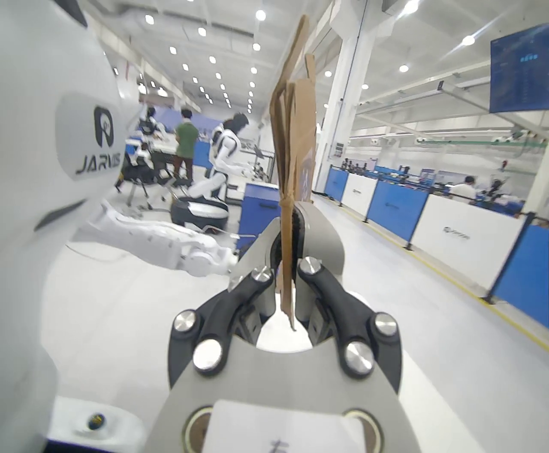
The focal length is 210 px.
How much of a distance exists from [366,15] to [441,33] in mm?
1865

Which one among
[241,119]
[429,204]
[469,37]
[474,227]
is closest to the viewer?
[241,119]

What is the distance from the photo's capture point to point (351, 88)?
441.0cm

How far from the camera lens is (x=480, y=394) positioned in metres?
1.261

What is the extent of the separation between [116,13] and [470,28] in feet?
27.559

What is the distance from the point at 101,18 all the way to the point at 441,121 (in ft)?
32.923

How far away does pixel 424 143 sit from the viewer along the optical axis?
20.506 feet

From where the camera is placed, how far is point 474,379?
1387 mm

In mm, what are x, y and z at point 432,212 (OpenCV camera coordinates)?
(2643, -12, 3568)

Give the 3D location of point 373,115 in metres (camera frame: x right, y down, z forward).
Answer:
(3.320, -3.524, 7.327)

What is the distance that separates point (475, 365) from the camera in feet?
4.987

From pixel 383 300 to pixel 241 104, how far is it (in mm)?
7844

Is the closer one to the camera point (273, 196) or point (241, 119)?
point (273, 196)

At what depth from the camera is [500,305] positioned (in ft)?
7.898

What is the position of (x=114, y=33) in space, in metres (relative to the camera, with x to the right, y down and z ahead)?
(-4.791, -5.135, 5.273)

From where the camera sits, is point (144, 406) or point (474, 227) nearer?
point (144, 406)

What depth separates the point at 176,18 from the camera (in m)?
5.033

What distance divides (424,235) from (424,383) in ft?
12.147

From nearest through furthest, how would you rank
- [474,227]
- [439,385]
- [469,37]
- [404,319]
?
[439,385] → [404,319] → [474,227] → [469,37]

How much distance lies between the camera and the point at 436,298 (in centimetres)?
247.6

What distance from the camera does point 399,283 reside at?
2662 millimetres

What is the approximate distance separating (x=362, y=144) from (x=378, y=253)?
5519mm

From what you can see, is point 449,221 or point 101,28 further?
point 101,28
